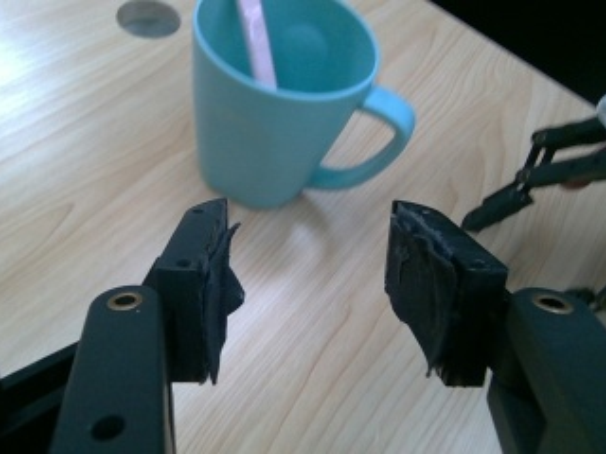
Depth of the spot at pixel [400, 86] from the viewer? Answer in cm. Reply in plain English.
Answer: Seen from the camera, the spot at pixel [400, 86] lies at a depth of 35.4 cm.
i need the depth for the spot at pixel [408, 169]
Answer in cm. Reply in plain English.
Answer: Along the camera's viewing axis, the spot at pixel [408, 169] is 31.0 cm out.
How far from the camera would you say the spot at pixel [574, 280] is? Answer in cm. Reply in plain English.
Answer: Relative to the camera, the spot at pixel [574, 280] sits at a depth of 29.8 cm.
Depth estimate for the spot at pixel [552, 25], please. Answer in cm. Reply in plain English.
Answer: Looking through the camera, the spot at pixel [552, 25] is about 95.6 cm away.
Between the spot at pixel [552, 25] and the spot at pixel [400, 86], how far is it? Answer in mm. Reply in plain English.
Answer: The estimated distance from the spot at pixel [552, 25] to the spot at pixel [400, 86] is 832 mm.
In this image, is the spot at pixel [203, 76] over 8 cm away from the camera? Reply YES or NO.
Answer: YES
